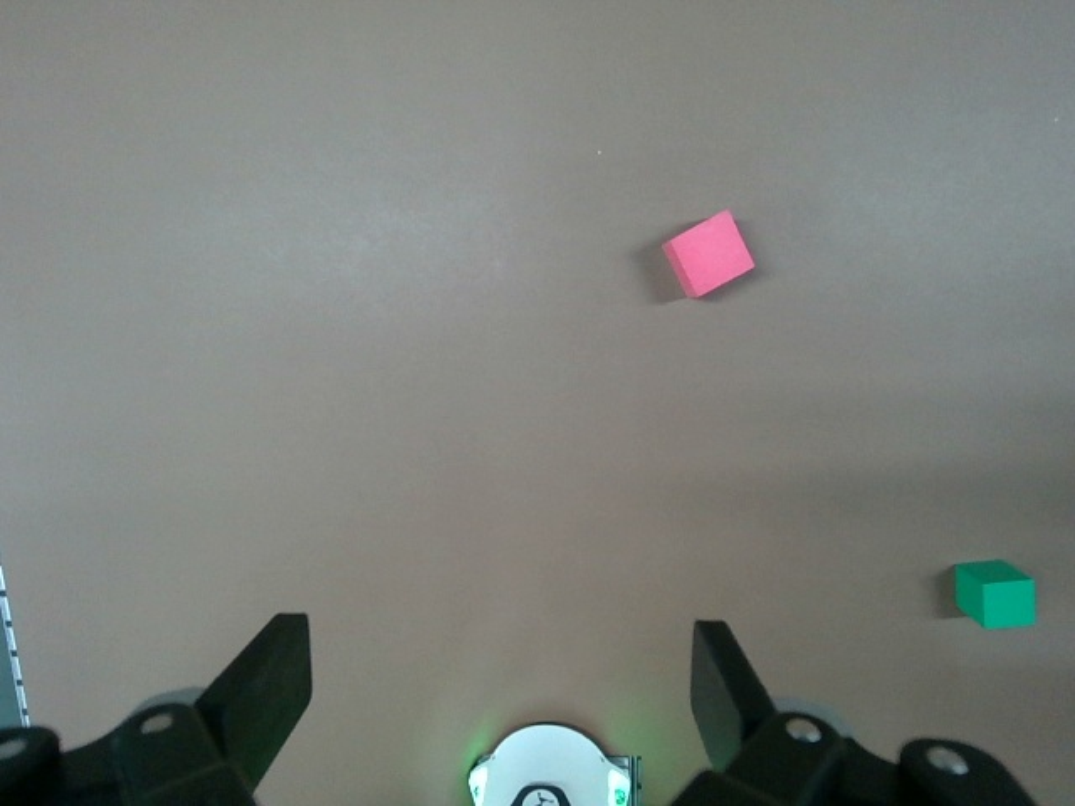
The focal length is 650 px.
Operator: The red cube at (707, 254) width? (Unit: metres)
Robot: 0.07 metres
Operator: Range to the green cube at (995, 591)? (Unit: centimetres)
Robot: 65 centimetres
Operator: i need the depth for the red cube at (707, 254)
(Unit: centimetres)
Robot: 60 centimetres
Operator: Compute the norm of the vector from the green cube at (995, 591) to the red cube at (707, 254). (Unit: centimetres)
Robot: 45 centimetres
